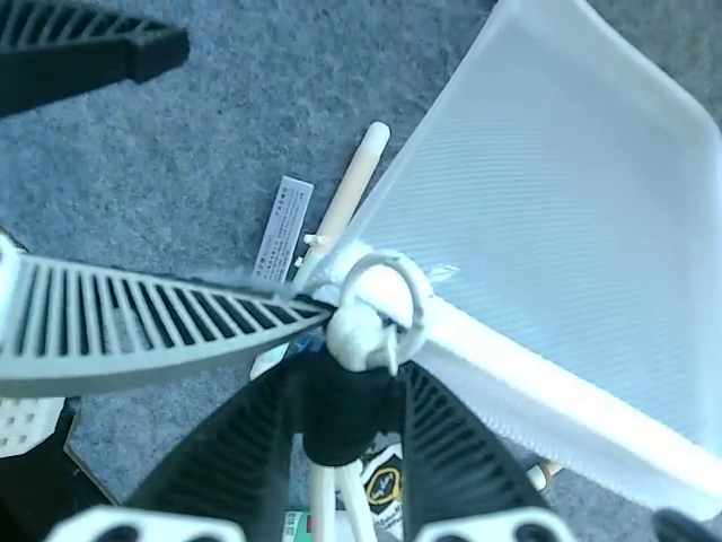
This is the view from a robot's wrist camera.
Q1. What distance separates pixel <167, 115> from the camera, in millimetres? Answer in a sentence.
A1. The distance between the lens and pixel <167, 115> is 251mm.

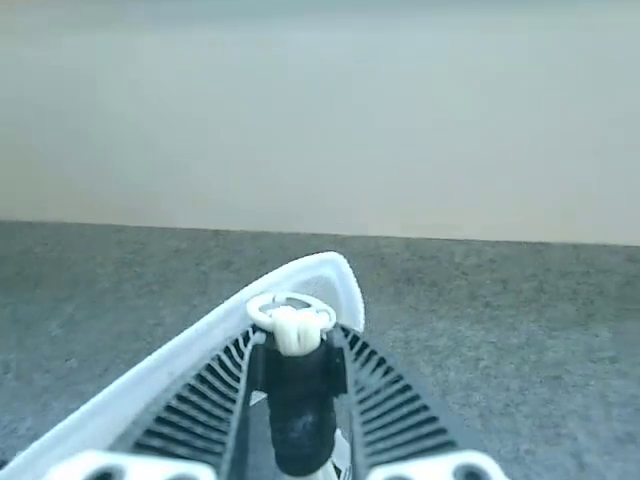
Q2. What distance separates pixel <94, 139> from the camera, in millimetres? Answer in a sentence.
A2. The distance between the lens and pixel <94, 139> is 473mm.

